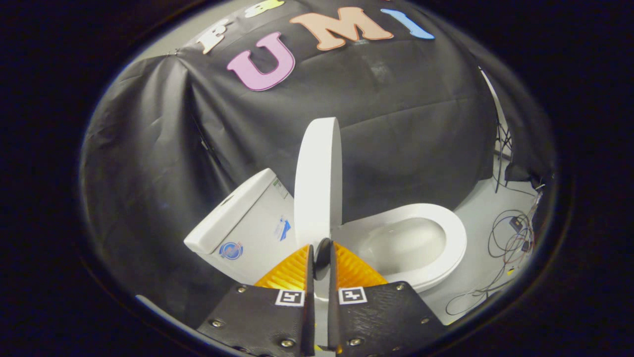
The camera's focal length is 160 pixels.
distance from camera to the seat - 31.4 cm.
point (408, 155) z-depth - 63.4 cm.
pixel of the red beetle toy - Not in view.
white tank (x, y) - (242, 222)
shallower of point (361, 269) and point (190, 195) - Point (361, 269).
